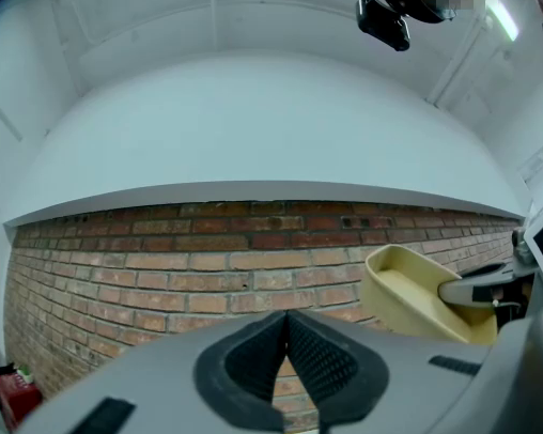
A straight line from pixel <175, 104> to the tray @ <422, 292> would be 949 millimetres long.
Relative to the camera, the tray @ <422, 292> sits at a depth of 150 millimetres.
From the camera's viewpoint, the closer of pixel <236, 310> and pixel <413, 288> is pixel <413, 288>.
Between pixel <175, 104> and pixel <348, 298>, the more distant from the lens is pixel <175, 104>.
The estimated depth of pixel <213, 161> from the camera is 413 millimetres.
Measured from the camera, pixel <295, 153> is 440 millimetres away.
